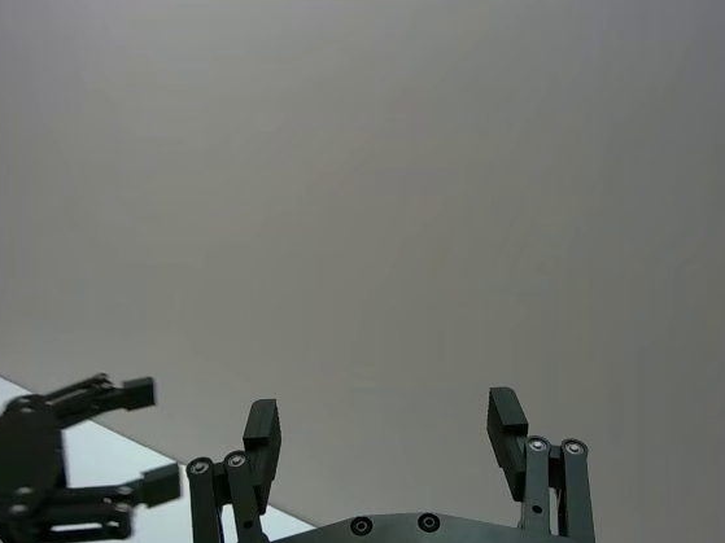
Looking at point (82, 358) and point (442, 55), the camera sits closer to point (442, 55).
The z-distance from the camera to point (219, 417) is 529 mm.
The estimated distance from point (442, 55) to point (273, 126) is 163 mm.
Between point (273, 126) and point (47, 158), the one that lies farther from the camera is point (47, 158).
